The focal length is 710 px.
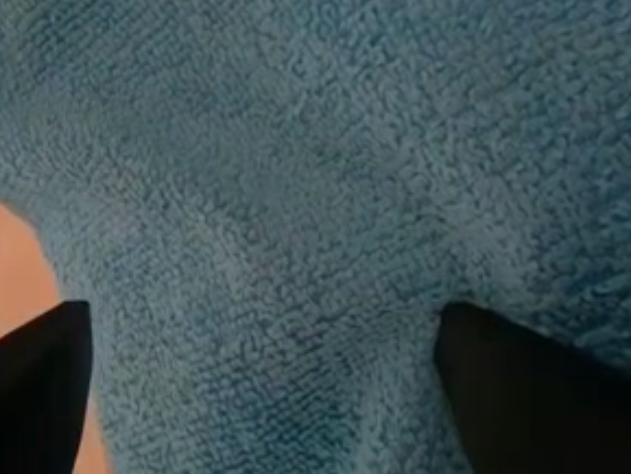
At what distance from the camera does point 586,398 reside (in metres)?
0.079

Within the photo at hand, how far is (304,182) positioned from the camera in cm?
12.0

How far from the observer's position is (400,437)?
11.4cm

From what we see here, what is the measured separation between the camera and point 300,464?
0.124 meters

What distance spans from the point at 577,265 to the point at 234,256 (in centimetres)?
5.5

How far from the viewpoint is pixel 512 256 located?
4.10 inches

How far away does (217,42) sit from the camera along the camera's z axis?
12.6 centimetres

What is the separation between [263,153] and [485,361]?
51mm

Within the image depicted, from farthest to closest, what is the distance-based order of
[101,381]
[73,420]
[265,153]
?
[101,381]
[265,153]
[73,420]

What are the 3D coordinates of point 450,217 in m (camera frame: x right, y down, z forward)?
(0.020, -0.003, 0.108)

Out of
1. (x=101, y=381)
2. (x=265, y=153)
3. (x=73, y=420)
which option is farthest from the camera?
(x=101, y=381)

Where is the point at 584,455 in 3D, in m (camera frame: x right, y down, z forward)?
(0.028, 0.023, 0.079)

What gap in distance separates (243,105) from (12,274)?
91 mm

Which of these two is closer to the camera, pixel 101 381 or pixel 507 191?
pixel 507 191

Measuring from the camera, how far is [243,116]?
125 millimetres

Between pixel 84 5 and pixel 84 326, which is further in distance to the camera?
pixel 84 5

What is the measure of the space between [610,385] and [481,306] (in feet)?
0.098

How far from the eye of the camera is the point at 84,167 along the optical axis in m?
0.142

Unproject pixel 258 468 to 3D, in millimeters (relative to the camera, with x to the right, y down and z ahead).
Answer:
(-11, 41, 128)

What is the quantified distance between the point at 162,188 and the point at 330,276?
38 mm

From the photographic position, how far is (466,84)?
0.340ft

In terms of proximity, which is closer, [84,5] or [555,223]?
[555,223]
